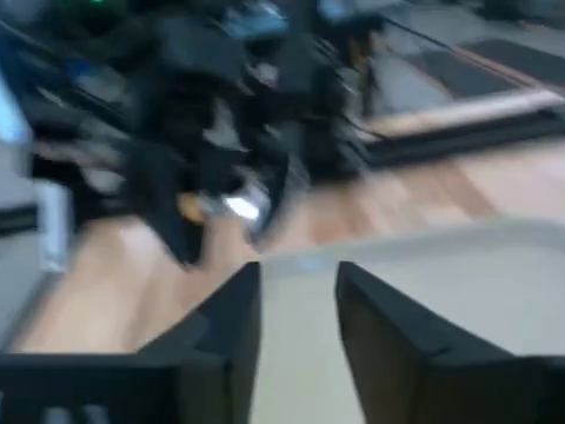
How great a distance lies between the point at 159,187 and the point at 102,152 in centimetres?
5.3

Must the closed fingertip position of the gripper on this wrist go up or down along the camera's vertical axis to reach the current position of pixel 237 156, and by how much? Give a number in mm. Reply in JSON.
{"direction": "up", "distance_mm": 59}

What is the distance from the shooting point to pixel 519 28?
388.2 cm

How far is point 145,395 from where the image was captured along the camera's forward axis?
1.38 inches

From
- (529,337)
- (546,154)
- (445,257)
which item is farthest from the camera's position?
(546,154)

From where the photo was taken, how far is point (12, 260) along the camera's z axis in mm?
511

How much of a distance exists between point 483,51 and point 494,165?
11.891ft

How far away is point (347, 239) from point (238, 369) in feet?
1.143

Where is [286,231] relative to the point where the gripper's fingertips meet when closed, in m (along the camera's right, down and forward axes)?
(-0.001, 0.004, 0.347)

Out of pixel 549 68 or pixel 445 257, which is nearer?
pixel 445 257

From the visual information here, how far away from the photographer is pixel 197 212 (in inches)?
9.11

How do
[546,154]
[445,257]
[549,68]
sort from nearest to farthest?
[445,257] → [546,154] → [549,68]

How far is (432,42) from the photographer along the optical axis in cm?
402.8

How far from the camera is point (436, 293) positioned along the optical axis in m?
0.340

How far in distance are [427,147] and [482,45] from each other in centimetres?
377.8

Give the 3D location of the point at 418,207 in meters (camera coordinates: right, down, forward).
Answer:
(0.156, -0.005, 0.449)

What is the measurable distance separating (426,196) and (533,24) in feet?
14.871

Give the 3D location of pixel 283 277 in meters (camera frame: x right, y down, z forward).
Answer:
(0.000, 0.066, 0.388)

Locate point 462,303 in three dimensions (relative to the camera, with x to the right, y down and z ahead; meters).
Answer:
(0.150, 0.077, 0.328)

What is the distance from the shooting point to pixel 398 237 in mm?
394

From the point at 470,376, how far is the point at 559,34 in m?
4.484

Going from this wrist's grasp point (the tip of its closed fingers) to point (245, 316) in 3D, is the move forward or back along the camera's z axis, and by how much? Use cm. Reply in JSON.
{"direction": "back", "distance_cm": 3.9}

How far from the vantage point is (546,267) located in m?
0.342

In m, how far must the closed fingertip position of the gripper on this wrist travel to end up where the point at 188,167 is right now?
0.157

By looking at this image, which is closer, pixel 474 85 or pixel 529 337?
pixel 529 337

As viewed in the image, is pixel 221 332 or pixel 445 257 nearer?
pixel 221 332

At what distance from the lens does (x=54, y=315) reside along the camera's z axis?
402mm
